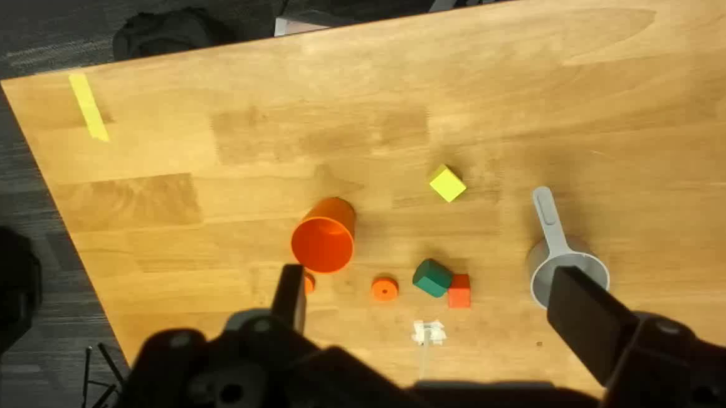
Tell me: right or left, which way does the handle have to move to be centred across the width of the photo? left
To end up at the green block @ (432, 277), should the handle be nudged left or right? left
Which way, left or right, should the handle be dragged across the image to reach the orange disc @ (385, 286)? left
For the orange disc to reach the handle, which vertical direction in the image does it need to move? up
